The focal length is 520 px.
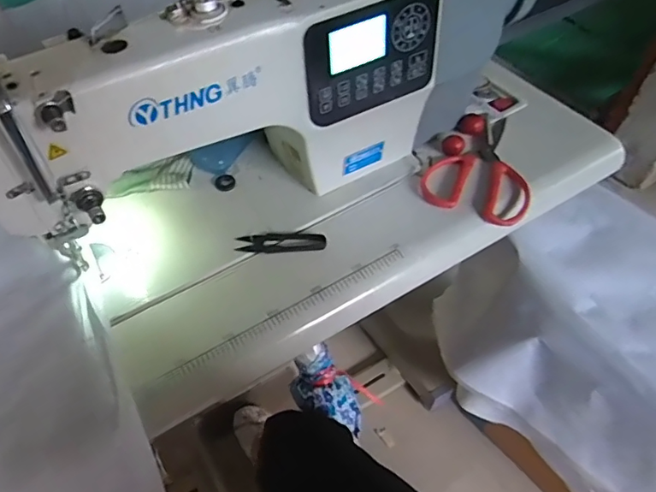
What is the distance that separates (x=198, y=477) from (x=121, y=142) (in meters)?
0.891

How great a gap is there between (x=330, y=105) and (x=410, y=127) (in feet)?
0.487

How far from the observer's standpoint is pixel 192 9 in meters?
0.435

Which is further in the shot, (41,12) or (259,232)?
(41,12)

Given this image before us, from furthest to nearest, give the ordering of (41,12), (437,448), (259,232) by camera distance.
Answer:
(41,12)
(437,448)
(259,232)

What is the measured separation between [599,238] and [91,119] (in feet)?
2.515

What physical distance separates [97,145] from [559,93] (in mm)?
2106

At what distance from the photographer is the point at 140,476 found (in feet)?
1.407

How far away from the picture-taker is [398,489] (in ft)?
2.020

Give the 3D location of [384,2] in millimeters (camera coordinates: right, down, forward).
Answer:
(50, -221, 475)

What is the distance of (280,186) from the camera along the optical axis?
0.633 m

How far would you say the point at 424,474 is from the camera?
116.4 cm

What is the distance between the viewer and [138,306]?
0.517 m

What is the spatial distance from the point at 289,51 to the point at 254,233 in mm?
206

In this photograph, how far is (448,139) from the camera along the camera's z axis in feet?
2.176

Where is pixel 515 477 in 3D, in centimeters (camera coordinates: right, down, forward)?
(38.8, 48.6, 113.6)

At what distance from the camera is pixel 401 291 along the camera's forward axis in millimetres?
566

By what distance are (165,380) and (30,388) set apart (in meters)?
0.123

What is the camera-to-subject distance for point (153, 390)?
463 mm

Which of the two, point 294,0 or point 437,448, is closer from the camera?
point 294,0

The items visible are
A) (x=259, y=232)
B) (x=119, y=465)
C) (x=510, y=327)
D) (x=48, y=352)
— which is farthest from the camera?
(x=510, y=327)

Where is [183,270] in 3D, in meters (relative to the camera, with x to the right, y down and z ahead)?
(-0.158, 0.027, 0.549)
